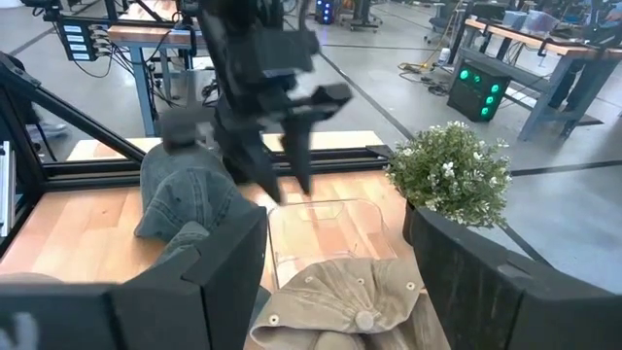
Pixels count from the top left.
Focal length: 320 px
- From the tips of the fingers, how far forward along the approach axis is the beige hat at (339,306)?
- 0.124 m or so.
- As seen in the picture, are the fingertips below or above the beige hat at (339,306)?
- The fingertips appear above the beige hat at (339,306) in the picture.
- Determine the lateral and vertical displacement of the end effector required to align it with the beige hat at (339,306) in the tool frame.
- You'd move 0.016 m to the right and 0.153 m down.
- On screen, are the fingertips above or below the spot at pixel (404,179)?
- The fingertips appear below the spot at pixel (404,179) in the picture.
